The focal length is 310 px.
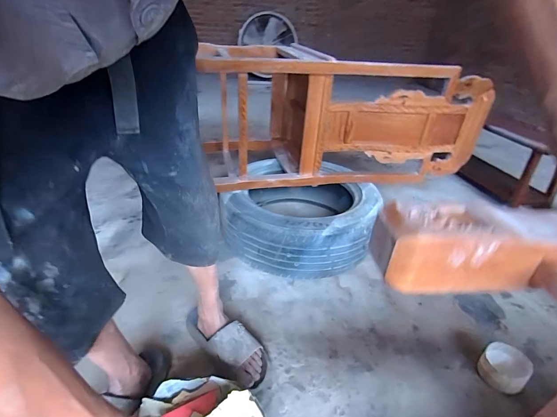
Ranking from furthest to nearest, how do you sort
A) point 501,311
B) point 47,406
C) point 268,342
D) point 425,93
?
point 425,93 → point 501,311 → point 268,342 → point 47,406

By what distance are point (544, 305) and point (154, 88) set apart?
46.50 inches

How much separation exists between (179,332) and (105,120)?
59.6 cm

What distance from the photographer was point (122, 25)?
23.8 cm

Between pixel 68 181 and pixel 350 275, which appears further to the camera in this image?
pixel 350 275

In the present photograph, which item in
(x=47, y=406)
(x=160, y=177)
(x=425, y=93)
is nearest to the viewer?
(x=47, y=406)

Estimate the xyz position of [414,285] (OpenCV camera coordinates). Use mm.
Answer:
(91, 51, 209)

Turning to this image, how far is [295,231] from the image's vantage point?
92.5 cm

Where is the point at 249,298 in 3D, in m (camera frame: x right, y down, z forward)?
(-0.087, 0.267, 0.925)

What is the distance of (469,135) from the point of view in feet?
3.766

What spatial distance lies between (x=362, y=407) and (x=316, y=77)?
89.4cm

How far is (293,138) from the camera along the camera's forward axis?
1439mm

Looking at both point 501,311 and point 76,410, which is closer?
point 76,410

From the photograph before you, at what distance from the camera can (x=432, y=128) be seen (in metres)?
1.119

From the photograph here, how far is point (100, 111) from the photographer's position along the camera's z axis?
0.417 meters

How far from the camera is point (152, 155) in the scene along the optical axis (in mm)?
504

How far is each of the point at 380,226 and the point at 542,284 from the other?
0.107 m

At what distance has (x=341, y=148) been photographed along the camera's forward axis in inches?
44.16

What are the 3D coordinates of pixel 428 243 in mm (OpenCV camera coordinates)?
(92, 22, 192)

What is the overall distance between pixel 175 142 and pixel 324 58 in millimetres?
659

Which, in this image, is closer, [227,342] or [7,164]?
[7,164]

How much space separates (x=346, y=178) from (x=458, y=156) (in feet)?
1.415

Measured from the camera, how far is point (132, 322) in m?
0.901
